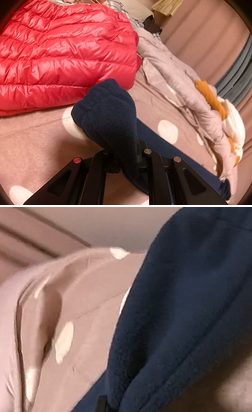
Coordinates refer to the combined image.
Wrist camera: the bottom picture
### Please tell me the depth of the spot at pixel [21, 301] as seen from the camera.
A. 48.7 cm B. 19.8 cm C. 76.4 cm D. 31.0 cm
A

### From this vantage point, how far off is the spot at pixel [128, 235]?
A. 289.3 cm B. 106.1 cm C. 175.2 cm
B

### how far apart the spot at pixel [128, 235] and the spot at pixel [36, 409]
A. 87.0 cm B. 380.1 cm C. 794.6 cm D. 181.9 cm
A

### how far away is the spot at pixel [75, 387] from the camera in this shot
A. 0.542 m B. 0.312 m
B

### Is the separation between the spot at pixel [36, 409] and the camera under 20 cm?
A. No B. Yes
A

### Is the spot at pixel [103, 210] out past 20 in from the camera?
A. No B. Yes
B

